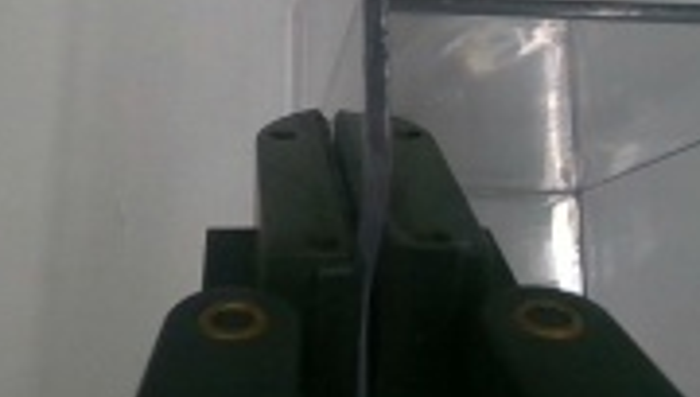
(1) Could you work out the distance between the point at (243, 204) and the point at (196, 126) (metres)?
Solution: Roughly 0.019 metres.
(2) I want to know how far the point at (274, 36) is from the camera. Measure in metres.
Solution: Roughly 0.179 metres.
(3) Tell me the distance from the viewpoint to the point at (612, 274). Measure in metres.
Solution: Roughly 0.168 metres.
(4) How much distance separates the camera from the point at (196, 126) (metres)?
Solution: Roughly 0.174 metres.
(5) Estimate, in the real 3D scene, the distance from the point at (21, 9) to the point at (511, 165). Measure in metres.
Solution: Roughly 0.109 metres.
